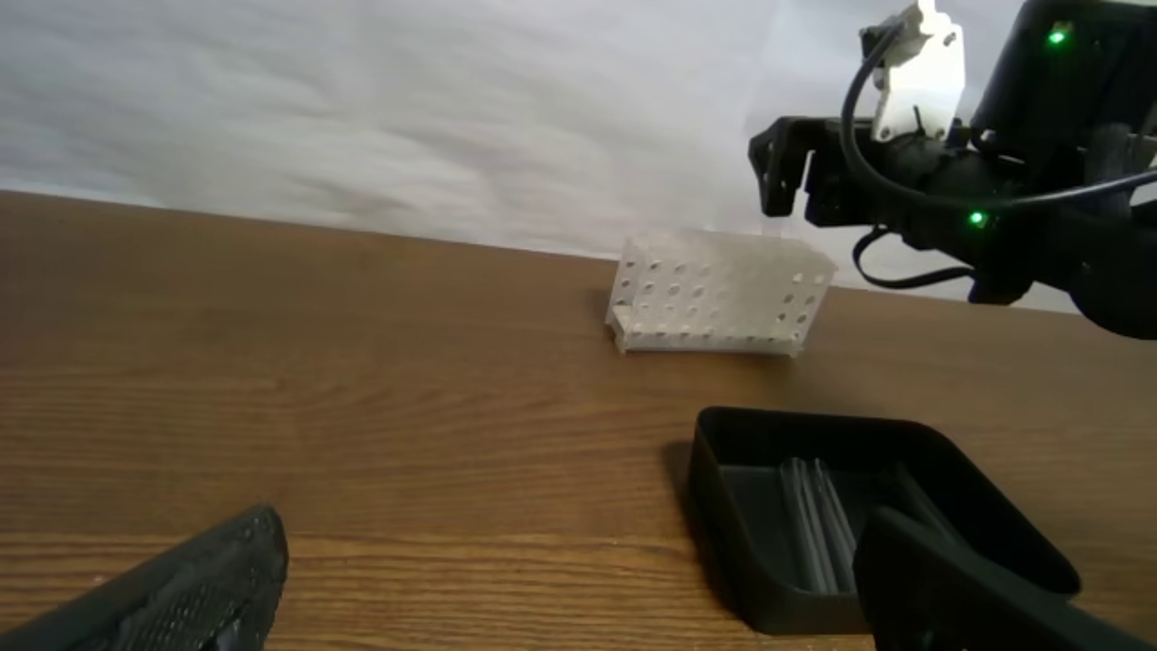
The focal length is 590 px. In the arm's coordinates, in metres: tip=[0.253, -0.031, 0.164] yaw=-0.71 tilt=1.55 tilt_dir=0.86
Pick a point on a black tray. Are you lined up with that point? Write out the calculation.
Black tray: pixel (724, 490)
Where the gripper would land if lowered vertically: below the image
Gap right in the image: about 0.103 m
Gap up in the image: about 0.178 m
Image right, in the arm's axes = (cos(yaw), sin(yaw)) = (cos(-0.71), sin(-0.71)) = (0.758, -0.652)
Image up, in the arm's axes = (-sin(yaw), cos(yaw)) = (0.652, 0.758)
Move = gap right * image right + gap up * image up = 0.103 * (0.758, -0.652) + 0.178 * (0.652, 0.758) = (0.194, 0.068) m
New position = tip + move = (0.253, -0.031) + (0.194, 0.068) = (0.447, 0.037) m
Length of the move = sqrt(0.194^2 + 0.068^2) = 0.206 m
Lined up (within 0.02 m)? 0.206 >= 0.02, so no
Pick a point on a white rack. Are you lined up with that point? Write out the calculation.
White rack: pixel (714, 293)
Where the gripper would land if lowered vertically: below the image
Gap right in the image: about 0.124 m
Gap up in the image: about 0.387 m
Image right, in the arm's axes = (cos(yaw), sin(yaw)) = (cos(-0.71), sin(-0.71)) = (0.758, -0.652)
Image up, in the arm's axes = (-sin(yaw), cos(yaw)) = (0.652, 0.758)
Move = gap right * image right + gap up * image up = 0.124 * (0.758, -0.652) + 0.387 * (0.652, 0.758) = (0.346, 0.212) m
New position = tip + move = (0.253, -0.031) + (0.346, 0.212) = (0.599, 0.181) m
Length of the move = sqrt(0.346^2 + 0.212^2) = 0.406 m
Lined up (within 0.02 m)? 0.406 >= 0.02, so no
